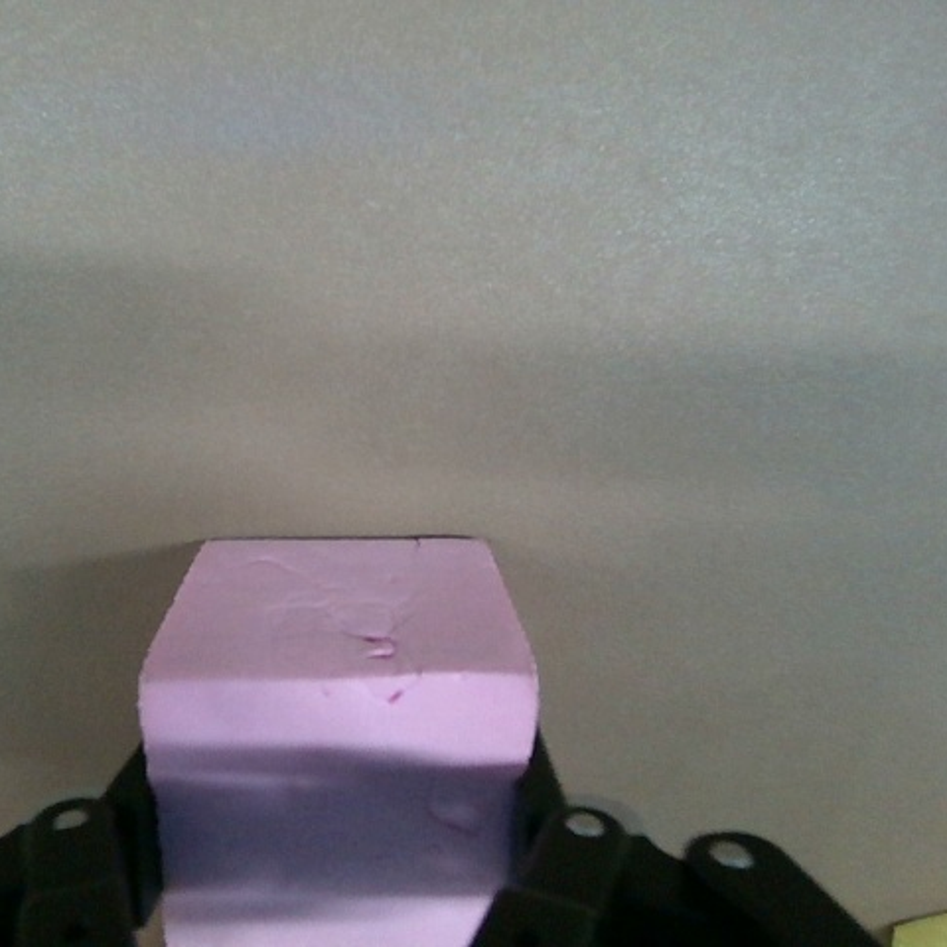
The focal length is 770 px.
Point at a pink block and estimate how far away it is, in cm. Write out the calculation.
Position in the image: (340, 691)
Edges: (145, 742), (531, 742)
Apparent size = 531 - 145 = 386 px
Real size ≈ 6.2 cm
Distance = focal length · real size / apparent size = 770 · 6.2 / 386 = 12.4 cm
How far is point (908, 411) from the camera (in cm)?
18.0
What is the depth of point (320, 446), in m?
0.17
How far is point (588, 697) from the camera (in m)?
0.19
